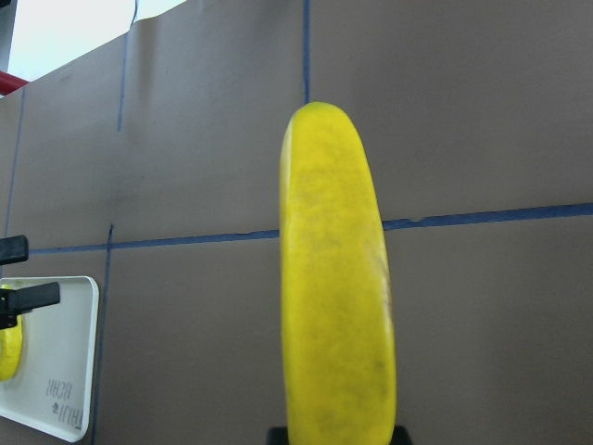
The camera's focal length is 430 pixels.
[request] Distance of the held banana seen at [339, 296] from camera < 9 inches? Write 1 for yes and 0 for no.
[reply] 1
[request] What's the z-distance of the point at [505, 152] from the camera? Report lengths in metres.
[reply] 0.400
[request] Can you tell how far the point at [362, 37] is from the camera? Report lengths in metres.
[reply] 0.506
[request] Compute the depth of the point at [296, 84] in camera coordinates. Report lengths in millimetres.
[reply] 553
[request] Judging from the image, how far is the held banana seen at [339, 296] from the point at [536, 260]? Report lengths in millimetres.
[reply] 324
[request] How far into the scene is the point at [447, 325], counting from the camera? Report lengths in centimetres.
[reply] 40.6
